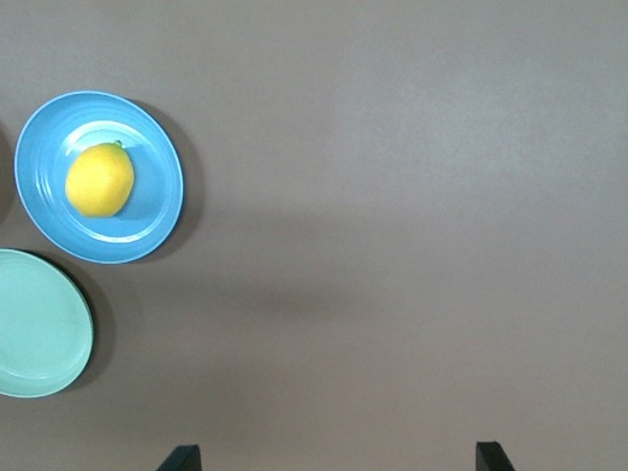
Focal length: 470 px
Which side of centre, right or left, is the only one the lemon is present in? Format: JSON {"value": "left"}
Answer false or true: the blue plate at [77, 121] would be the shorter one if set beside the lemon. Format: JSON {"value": "false"}
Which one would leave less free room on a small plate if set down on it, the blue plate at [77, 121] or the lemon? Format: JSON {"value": "the blue plate"}
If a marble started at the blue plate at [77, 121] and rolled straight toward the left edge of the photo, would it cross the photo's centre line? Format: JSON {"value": "no"}
